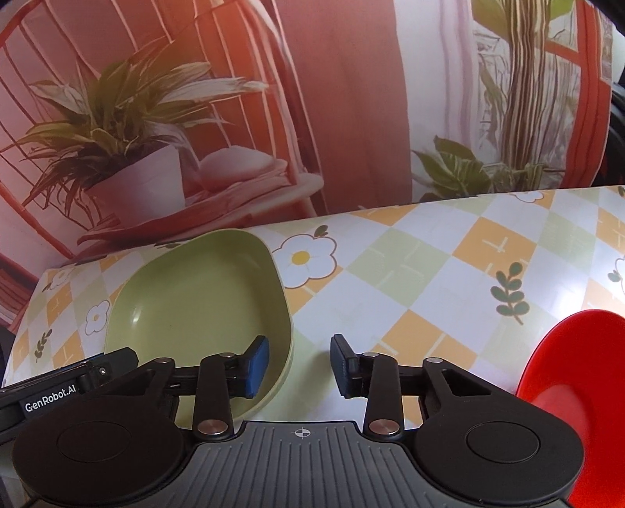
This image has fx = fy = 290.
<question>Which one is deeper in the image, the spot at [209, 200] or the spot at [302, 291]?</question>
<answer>The spot at [209, 200]</answer>
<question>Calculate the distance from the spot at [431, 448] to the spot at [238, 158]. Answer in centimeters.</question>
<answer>32.8 centimetres</answer>
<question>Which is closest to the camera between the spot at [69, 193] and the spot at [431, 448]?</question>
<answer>The spot at [431, 448]</answer>
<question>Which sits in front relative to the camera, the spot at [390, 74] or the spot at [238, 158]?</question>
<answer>The spot at [390, 74]</answer>
